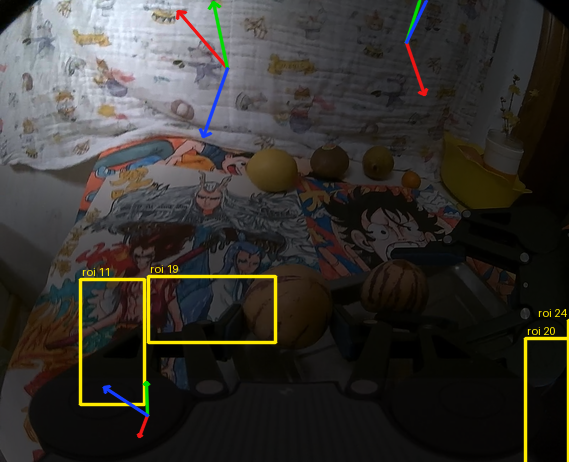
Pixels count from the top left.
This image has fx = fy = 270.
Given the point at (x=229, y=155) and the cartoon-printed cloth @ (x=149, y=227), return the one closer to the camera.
cartoon-printed cloth @ (x=149, y=227)
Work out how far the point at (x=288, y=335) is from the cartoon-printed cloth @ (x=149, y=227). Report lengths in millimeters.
185
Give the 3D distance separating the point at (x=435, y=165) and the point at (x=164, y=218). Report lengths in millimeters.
529
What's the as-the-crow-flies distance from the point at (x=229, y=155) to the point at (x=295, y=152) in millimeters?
106
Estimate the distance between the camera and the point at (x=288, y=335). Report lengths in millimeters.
129
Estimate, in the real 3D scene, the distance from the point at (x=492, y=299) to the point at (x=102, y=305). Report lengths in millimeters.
391
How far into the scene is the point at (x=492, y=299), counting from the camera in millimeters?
239
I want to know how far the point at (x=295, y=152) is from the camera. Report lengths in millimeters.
401
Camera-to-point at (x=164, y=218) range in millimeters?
253
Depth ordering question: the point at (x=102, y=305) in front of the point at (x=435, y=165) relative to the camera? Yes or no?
Yes
